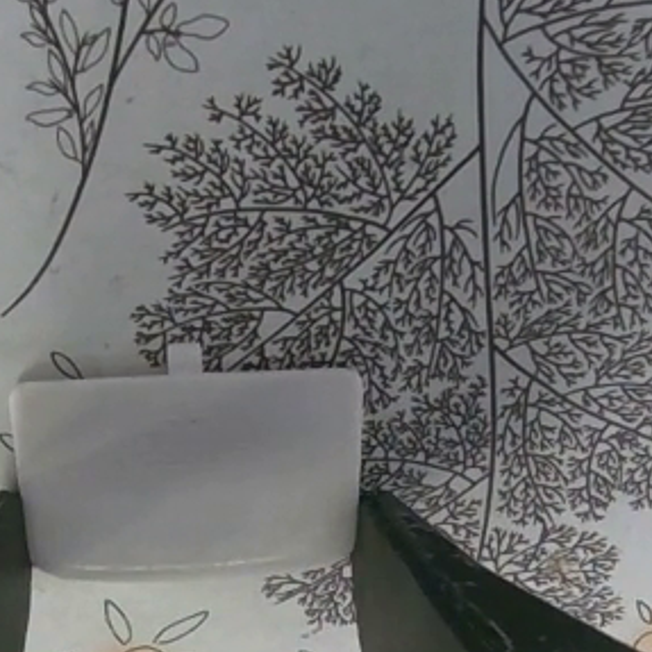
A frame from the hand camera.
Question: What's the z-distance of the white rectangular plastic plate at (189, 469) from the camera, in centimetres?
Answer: Depth: 14.3 cm.

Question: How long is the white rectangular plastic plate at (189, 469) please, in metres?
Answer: It's 0.050 m long.

